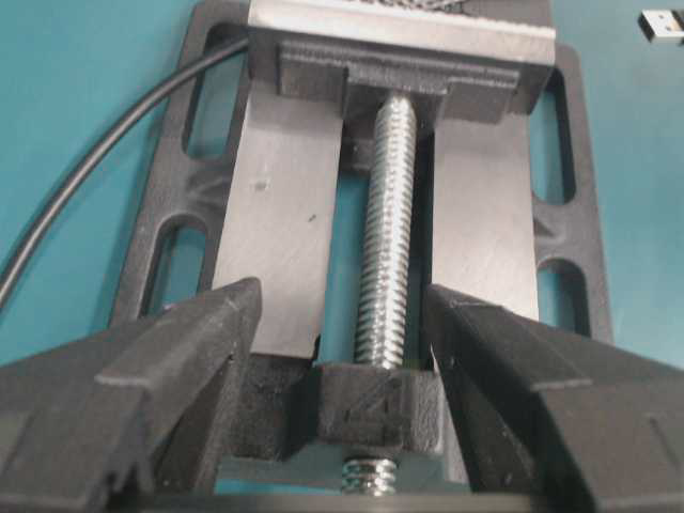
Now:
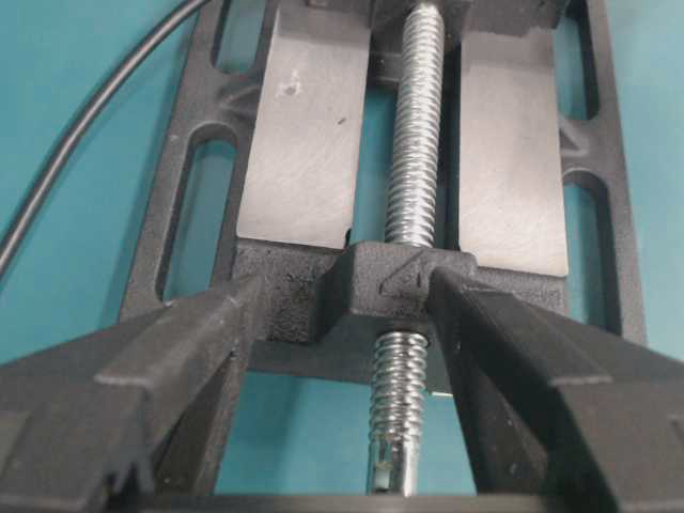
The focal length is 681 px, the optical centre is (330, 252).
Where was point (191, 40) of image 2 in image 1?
[162, 125]
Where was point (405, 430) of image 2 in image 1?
out of view
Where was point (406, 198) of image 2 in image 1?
[376, 307]
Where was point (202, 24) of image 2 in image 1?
[173, 109]
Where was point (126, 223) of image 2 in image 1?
[92, 320]
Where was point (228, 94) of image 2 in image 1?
[198, 183]
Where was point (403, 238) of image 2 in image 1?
[372, 353]
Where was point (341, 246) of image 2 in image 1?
[310, 355]
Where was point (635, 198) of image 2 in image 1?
[613, 284]
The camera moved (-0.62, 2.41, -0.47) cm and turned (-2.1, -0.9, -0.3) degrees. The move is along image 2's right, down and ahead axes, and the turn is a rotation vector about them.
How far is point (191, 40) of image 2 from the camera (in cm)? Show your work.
Same point in image 1: (162, 125)
Lens distortion: small
With the camera's turn undone = (162, 125) rotated by (2.1, 0.9, 0.3) degrees = (173, 99)
Disparity in y = 99 − 40 = 59 px
Pixels from centre = 99 − 252 = -153 px
Depth = (focal length × move down − pixels from centre × move ahead) / disparity = (681 × 2.41 − (-153) × (-0.47)) / 59 = (1641.21 − 71.91) / 59 = 1569.3 / 59 = 26.6 cm
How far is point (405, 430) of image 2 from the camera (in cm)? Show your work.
Same point in image 1: out of view, so can't triangulate
Depth ≈ 16.0 cm
